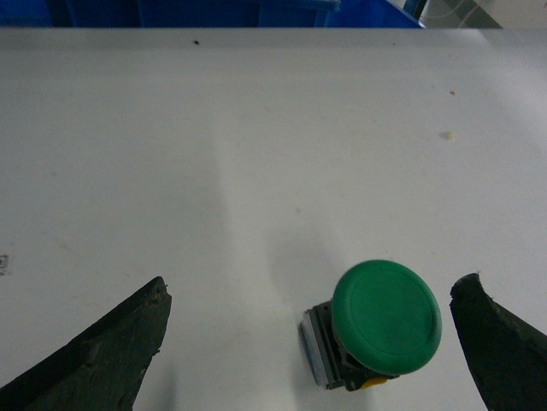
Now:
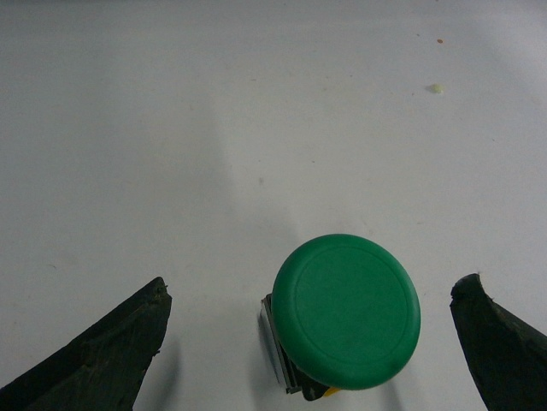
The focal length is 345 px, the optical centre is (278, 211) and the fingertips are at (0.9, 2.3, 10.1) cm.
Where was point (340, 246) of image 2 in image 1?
[382, 268]
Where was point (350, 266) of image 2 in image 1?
[389, 284]
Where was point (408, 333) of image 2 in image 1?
[433, 335]
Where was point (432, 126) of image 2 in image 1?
[445, 168]
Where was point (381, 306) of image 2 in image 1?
[412, 314]
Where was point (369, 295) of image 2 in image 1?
[403, 305]
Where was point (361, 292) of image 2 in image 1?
[397, 303]
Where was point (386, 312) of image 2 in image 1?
[416, 318]
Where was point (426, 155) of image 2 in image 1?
[440, 193]
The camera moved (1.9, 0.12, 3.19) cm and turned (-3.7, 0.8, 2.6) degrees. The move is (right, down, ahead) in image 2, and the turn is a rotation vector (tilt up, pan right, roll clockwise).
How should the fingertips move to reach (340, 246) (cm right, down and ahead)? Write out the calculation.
Same point in image 1: (382, 268)
Lens distortion: small
Corrected for the turn = (382, 268) rotated by (3.7, -0.8, -2.6) degrees = (378, 241)
Disparity in x = 378 − 340 = 38 px
Pixels from centre = 378 − 278 = 100 px
Depth = (focal length × move right − pixels from centre × move ahead) / disparity = (345 × 1.9 − 100 × 3.19) / 38 = (655.5 − 319) / 38 = 336.5 / 38 = 8.9 cm
Right of the camera = (x − centre x) × depth / focal length = (340 − 278) × 8.9 / 345 = 1.6 cm
Down from the camera = (y − centre y) × depth / focal length = (246 − 211) × 8.9 / 345 = 0.9 cm
Offset = (right, down, depth) − fingertips = (1.6, 0.9, 8.9) − (0.9, 2.3, 10.1) = (0.7, -1.4, -1.2) cm
Between the fingers? no
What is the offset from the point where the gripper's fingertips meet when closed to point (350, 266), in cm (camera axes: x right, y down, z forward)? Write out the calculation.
Same point in image 1: (389, 284)
Lens distortion: small
Corrected for the turn = (389, 284) rotated by (3.7, -0.8, -2.6) degrees = (385, 256)
Disparity in x = 385 − 350 = 35 px
Pixels from centre = 385 − 278 = 107 px
Depth = (focal length × move right − pixels from centre × move ahead) / disparity = (345 × 1.9 − 107 × 3.19) / 35 = (655.5 − 341.33) / 35 = 314.17 / 35 = 9.0 cm
Right of the camera = (x − centre x) × depth / focal length = (350 − 278) × 9.0 / 345 = 1.9 cm
Down from the camera = (y − centre y) × depth / focal length = (266 − 211) × 9.0 / 345 = 1.4 cm
Offset = (right, down, depth) − fingertips = (1.9, 1.4, 9.0) − (0.9, 2.3, 10.1) = (1.0, -0.9, -1.1) cm
Between the fingers? maybe
